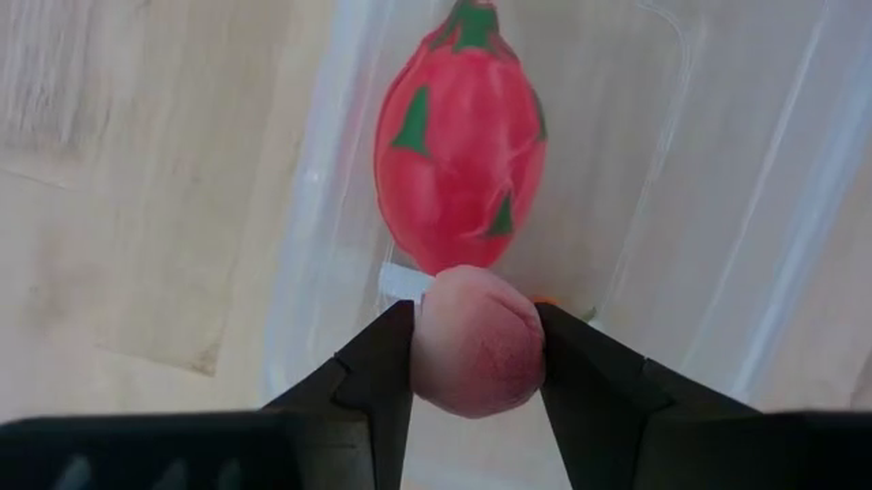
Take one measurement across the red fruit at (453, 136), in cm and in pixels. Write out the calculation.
Actual size: about 4.4 cm
Edge pixels: (378, 126), (543, 149)
Apparent size = sqrt((543 - 378)^2 + (149 - 126)^2) = 167 px
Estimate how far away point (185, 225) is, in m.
0.158
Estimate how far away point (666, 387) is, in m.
0.064
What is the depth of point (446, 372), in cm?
8.7
